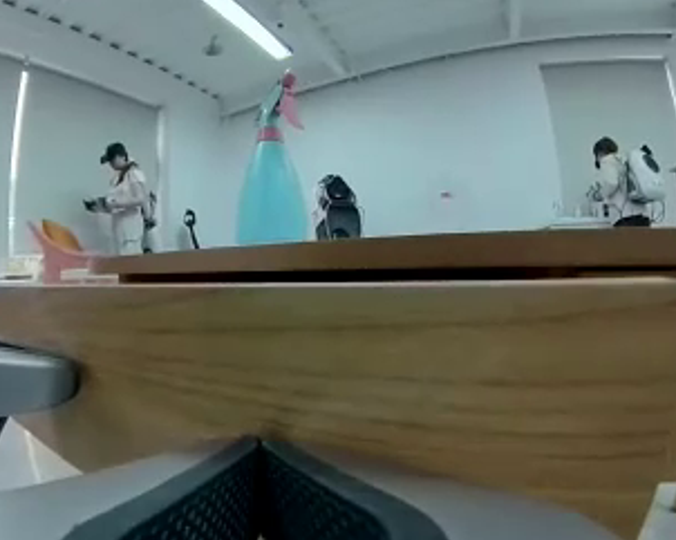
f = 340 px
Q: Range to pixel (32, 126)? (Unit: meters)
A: 2.223 meters
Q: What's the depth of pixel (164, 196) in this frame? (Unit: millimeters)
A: 3599 millimeters
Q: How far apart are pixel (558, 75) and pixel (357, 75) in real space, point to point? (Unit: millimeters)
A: 2155 millimeters
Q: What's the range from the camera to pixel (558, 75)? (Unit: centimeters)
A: 302.1 centimeters
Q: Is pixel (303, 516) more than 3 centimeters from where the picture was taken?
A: Yes
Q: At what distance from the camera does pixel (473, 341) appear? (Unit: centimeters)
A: 8.2 centimeters
